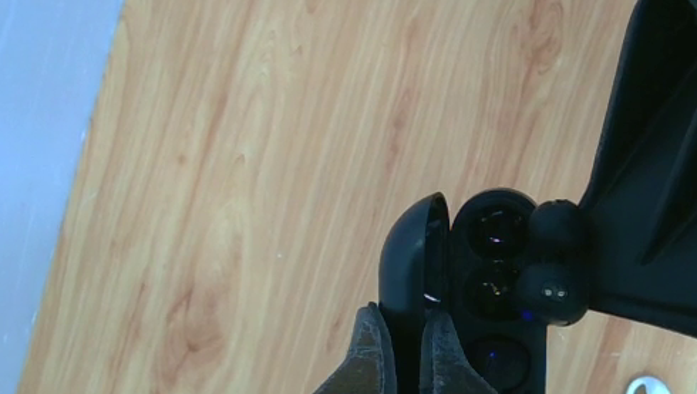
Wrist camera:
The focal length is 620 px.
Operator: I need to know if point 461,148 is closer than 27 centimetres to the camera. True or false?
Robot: False.
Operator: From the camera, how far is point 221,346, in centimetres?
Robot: Approximately 46.2 centimetres.
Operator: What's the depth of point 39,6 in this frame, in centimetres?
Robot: Approximately 47.5 centimetres.
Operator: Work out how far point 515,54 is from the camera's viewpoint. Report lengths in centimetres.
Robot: Approximately 40.0 centimetres.
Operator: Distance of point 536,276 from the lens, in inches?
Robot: Approximately 5.3 inches.
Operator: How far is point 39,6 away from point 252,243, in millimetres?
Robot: Approximately 225 millimetres.
